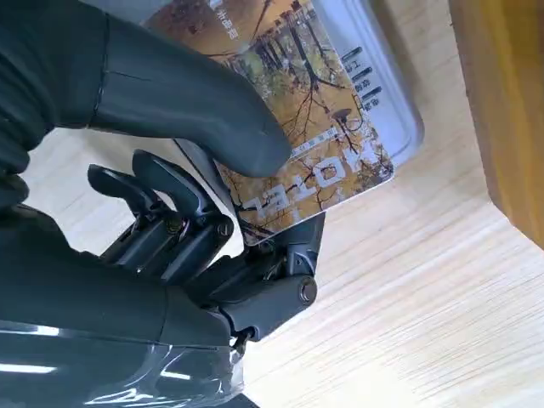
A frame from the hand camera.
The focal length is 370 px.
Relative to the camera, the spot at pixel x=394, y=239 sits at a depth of 189 mm.
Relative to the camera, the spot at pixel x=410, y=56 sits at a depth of 144 mm.
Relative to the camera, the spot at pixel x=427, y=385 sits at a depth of 254 mm.
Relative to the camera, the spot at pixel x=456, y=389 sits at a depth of 258 mm.
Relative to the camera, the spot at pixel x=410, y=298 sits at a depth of 211 mm.
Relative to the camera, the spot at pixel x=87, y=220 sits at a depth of 181 mm.
